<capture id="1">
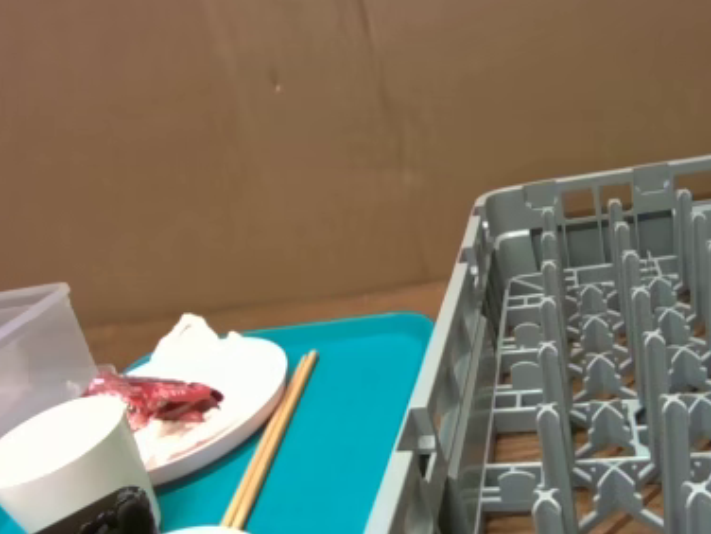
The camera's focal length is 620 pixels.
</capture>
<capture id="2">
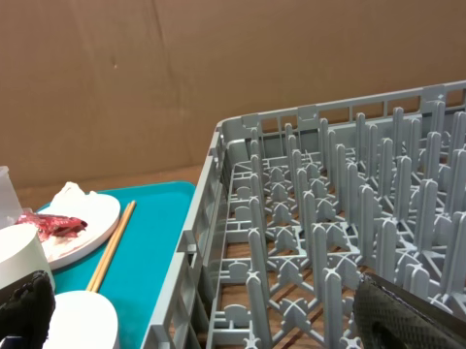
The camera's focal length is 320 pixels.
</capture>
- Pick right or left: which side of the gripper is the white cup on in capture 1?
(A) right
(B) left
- (B)
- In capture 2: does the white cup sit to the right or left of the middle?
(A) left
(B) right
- (A)
